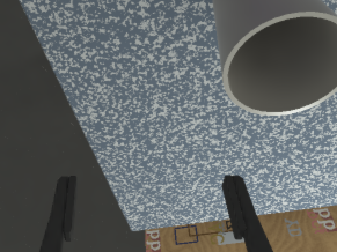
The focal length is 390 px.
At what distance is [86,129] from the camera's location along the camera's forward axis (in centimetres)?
42.0

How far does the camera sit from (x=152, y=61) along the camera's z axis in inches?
14.16

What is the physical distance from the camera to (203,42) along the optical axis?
34.9cm

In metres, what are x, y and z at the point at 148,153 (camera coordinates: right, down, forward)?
(-0.024, 0.031, 0.456)

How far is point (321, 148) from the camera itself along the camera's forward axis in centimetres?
47.1

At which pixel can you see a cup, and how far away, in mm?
(281,50), 284 mm

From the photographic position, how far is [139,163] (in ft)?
1.539

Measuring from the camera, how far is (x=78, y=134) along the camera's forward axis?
1.670m

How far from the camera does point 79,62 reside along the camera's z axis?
13.91 inches

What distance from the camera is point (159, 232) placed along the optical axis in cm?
74.3
